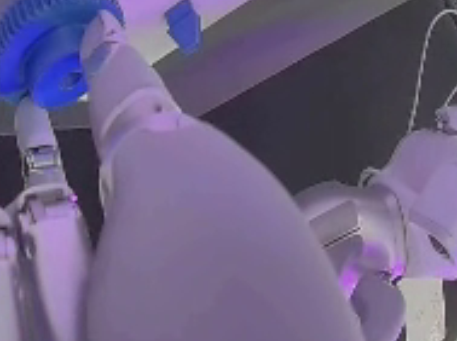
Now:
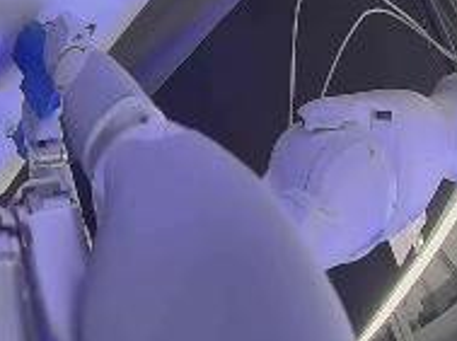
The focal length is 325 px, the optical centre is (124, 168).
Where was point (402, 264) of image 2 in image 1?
out of view
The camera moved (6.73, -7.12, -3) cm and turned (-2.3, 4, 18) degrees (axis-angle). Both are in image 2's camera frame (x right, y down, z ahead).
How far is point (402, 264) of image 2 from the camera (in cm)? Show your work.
Same point in image 1: out of view, so can't triangulate
Depth: about 91.5 cm
